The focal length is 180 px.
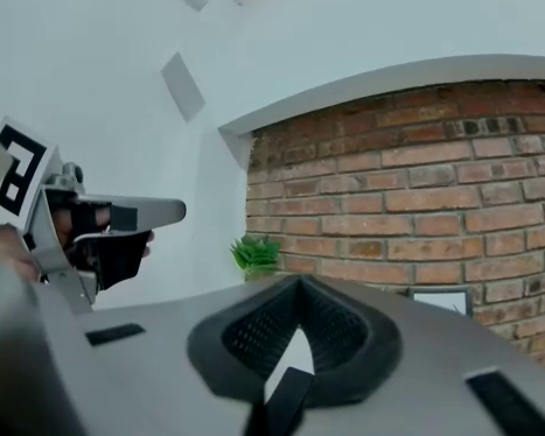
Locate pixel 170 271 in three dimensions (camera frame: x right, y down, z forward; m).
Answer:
(-0.288, 0.156, 0.479)

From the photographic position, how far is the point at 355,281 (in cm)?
42.1

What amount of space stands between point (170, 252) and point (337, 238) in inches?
18.32

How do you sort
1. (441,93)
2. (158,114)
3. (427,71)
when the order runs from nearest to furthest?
(427,71) < (441,93) < (158,114)

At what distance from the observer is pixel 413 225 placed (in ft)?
1.105

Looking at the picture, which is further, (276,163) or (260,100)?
(276,163)

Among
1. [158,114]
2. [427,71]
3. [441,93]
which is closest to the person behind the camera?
[427,71]

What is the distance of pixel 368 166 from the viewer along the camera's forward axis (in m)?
0.403

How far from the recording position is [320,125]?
1.598 feet

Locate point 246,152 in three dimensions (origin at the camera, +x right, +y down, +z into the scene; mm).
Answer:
(-107, -258, 665)

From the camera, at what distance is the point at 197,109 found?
0.548 metres

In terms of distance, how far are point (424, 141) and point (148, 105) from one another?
2.830 ft

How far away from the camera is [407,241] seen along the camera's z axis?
34.5 centimetres

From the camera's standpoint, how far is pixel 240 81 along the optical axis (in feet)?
1.607

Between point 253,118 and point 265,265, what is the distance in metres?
0.449

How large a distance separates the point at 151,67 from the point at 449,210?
1.039 metres

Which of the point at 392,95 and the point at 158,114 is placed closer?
the point at 392,95

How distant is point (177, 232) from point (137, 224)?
1.350ft

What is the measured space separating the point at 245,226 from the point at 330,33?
69.0 cm

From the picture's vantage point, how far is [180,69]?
456mm

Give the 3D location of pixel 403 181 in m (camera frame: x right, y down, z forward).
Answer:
(0.317, -0.080, 0.350)

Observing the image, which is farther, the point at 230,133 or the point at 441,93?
the point at 230,133

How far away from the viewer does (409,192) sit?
34.2 cm
